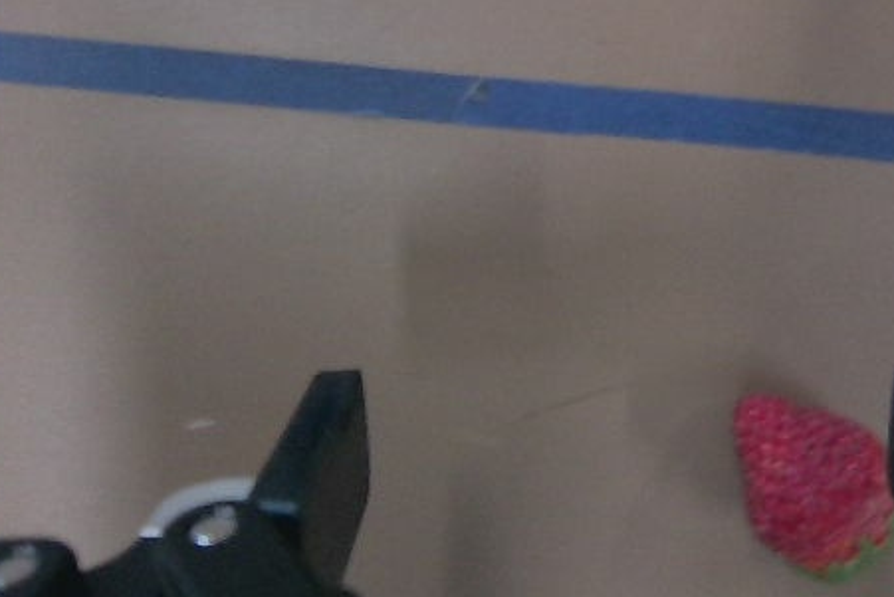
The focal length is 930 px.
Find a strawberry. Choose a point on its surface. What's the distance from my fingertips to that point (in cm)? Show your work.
Where the fingertips would meet: at (625, 406), depth ≈ 15.9 cm
Strawberry: at (815, 484), depth ≈ 17.5 cm
Forward = object depth - fingertip depth = 17.5 - 15.9 = 1.6 cm
Right of the fingertips ≈ 3.7 cm
Down from the fingertips ≈ 1.9 cm
Straight-line distance = √(forward² + right² + down²) = √(1.6² + 3.7² + 1.9²) = 4.5 cm
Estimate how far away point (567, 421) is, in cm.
19.8
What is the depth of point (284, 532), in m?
0.11
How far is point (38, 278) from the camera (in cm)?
18.8
